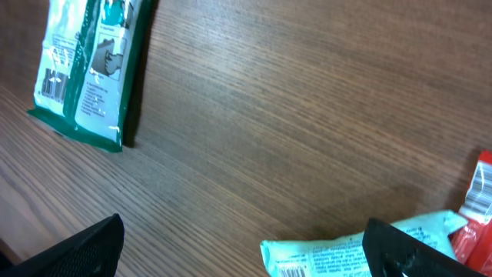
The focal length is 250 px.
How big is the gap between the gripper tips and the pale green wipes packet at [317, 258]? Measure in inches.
3.7

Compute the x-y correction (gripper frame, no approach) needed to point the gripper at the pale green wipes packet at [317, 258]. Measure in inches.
right 1.9, down 2.7

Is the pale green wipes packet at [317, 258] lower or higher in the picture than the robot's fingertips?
lower

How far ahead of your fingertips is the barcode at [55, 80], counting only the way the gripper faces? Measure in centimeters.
19.8

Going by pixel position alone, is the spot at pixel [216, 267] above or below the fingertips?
below

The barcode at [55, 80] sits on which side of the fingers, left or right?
left

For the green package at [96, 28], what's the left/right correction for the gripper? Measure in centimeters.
left 15.0

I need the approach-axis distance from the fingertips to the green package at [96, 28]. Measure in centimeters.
20.1

